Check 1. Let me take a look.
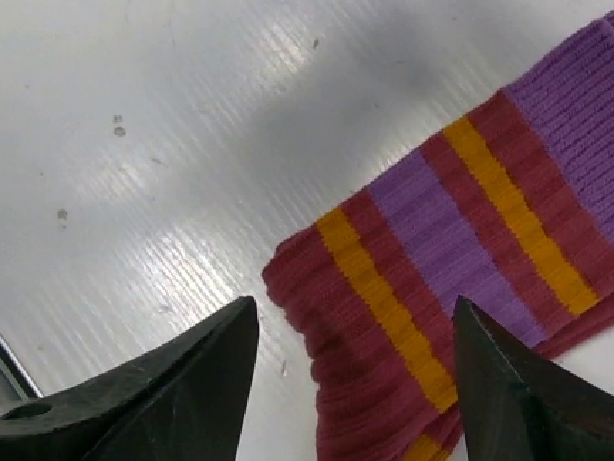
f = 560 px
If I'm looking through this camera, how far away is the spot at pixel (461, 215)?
7.0 inches.

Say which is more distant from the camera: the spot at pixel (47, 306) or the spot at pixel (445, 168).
The spot at pixel (47, 306).

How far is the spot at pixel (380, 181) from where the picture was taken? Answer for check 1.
7.1 inches.

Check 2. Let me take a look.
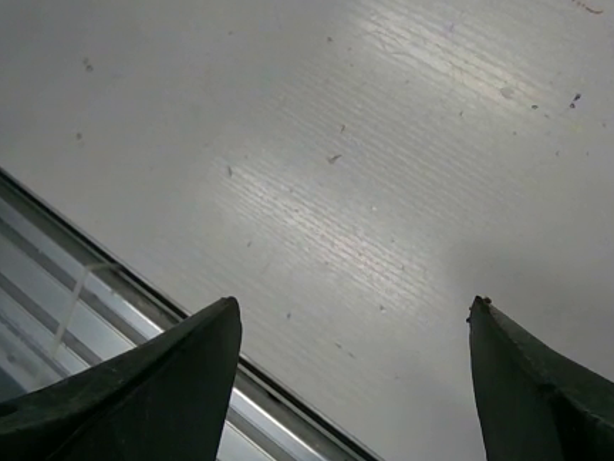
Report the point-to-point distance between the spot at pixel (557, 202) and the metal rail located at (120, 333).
9.4 inches.

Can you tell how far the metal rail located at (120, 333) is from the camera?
12.7 inches.

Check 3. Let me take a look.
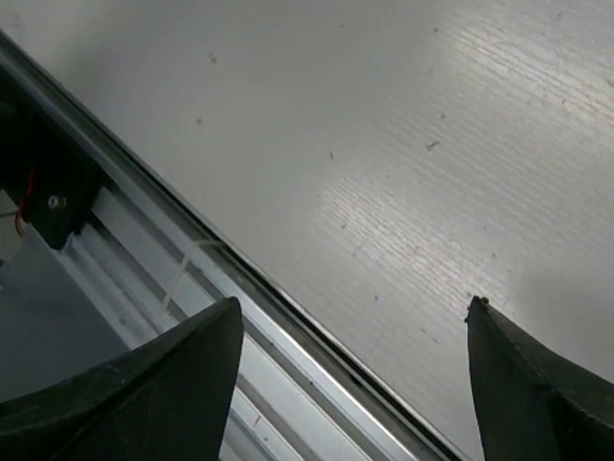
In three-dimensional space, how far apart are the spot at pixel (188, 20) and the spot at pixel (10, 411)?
13.2 inches.

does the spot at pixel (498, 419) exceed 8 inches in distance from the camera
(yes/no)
No.

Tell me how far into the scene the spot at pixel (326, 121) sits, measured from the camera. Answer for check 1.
8.6 inches.

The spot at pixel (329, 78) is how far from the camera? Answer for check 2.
10.5 inches.

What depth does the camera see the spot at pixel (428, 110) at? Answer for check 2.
9.6 inches.

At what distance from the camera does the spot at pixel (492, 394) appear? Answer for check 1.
3.6 inches.

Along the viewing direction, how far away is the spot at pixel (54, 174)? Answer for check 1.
9.0 inches.

